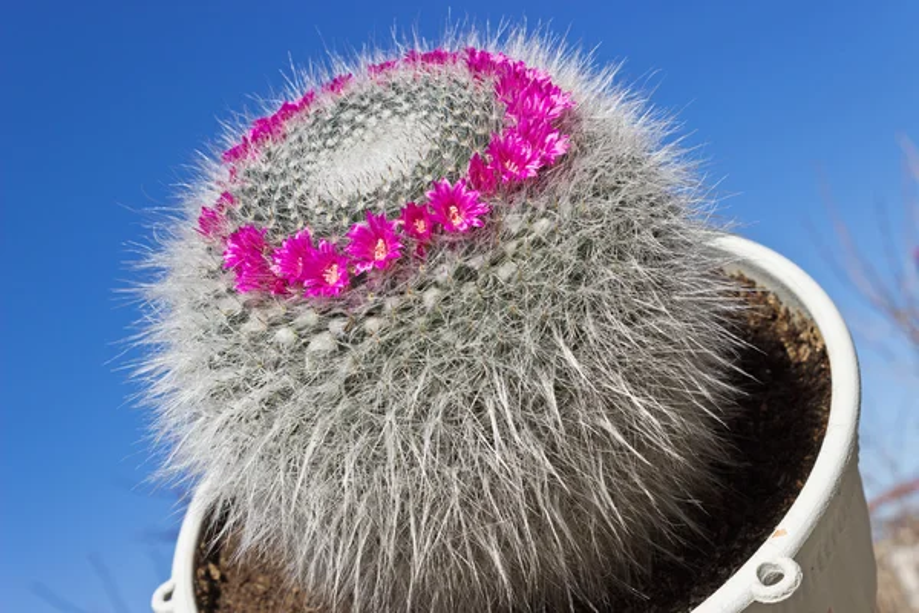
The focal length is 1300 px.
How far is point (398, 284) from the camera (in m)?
0.247
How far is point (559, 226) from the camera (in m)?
0.253
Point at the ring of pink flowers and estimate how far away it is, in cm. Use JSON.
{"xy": [415, 219], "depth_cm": 24.9}
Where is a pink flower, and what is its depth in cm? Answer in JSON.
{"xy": [250, 261], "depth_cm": 26.3}
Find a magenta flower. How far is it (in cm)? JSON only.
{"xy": [457, 206], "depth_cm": 25.0}
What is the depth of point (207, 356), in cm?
26.9
